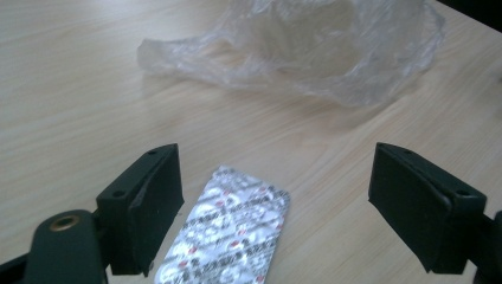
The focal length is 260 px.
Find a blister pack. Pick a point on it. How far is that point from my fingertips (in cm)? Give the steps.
Where the fingertips would meet: at (273, 159), depth ≈ 11.4 cm
Blister pack: at (229, 236), depth ≈ 15.6 cm
Forward = object depth − fingertip depth = 15.6 − 11.4 = 4.2 cm
Right of the fingertips ≈ -2.3 cm
Down from the fingertips ≈ 5.0 cm
Distance = √(forward² + right² + down²) = √(4.2² + (-2.3)² + 5.0²) = 6.9 cm
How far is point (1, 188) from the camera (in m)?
0.166
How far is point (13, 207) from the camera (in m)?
0.160
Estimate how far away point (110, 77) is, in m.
0.239
